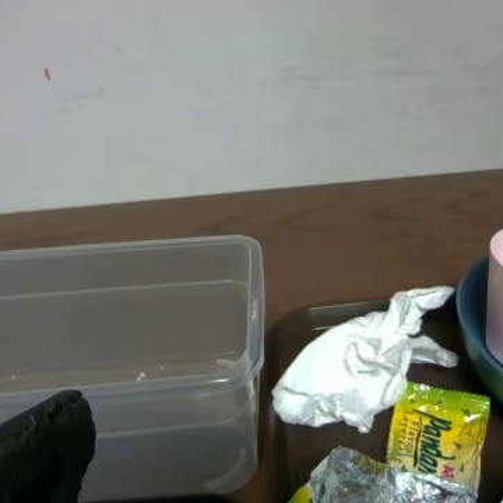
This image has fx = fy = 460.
If the yellow-green wrapper @ <438, 424> tows the foil @ <351, 479> behind it, which way is the pair heading in the image, right or left?

right

If the column index for the foil @ <351, 479> were accidentally copied from the yellow-green wrapper @ <438, 424>, would it be too small or too large, with columns numbered left to right?

too large

